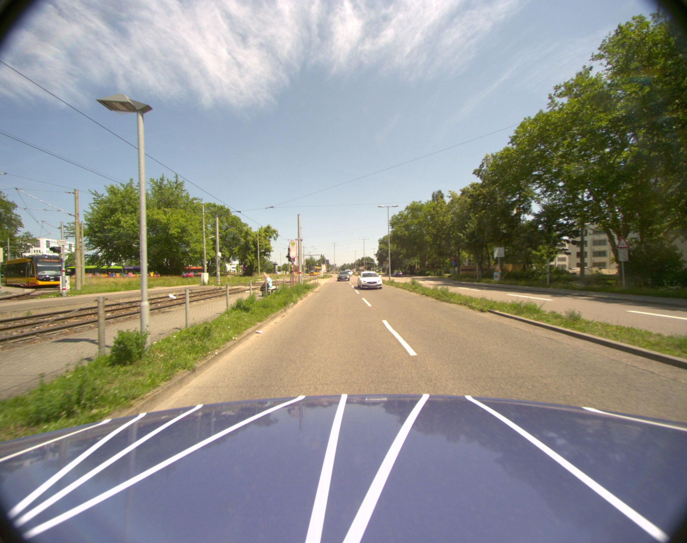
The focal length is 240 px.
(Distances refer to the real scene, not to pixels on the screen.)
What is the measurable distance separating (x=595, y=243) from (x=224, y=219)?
95977mm

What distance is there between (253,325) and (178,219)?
4751 centimetres

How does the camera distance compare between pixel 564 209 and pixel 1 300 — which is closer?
pixel 1 300

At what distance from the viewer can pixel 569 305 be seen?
9.97m

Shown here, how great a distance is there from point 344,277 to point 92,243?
47.1m

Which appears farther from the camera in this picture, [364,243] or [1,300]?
[364,243]

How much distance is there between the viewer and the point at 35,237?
4917 centimetres

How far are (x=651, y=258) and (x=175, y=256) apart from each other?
5965 cm

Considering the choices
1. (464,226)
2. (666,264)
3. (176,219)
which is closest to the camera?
(666,264)

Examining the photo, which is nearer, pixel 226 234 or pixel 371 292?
pixel 371 292

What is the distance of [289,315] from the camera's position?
371 inches

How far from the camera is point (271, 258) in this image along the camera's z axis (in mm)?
65923

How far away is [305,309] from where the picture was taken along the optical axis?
10.8 m

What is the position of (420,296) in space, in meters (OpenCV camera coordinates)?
(4.27, 1.24, 13.68)

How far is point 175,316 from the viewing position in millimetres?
7879

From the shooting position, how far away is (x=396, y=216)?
66354 mm

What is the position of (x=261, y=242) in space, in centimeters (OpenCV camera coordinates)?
(-1953, -725, 5631)

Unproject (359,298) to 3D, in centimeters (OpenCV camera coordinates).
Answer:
(80, 137, 1339)

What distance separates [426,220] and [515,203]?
99.4 ft

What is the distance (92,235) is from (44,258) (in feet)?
80.0

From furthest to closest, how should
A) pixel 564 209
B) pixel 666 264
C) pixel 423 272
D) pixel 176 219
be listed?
pixel 423 272 > pixel 176 219 > pixel 564 209 > pixel 666 264

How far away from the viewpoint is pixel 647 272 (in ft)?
52.9

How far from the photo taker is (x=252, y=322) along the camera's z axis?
277 inches
